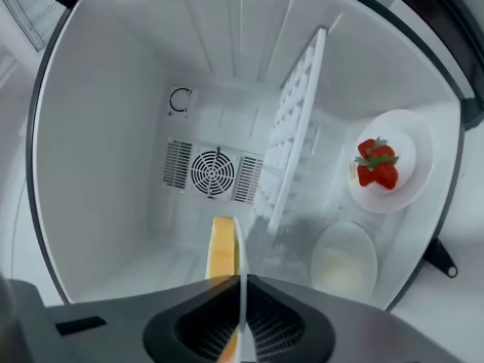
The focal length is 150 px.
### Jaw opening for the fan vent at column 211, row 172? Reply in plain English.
The physical width of the fan vent at column 211, row 172 comes out to 8.2 cm.

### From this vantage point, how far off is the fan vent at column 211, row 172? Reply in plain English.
The estimated depth of the fan vent at column 211, row 172 from the camera is 28.1 cm.

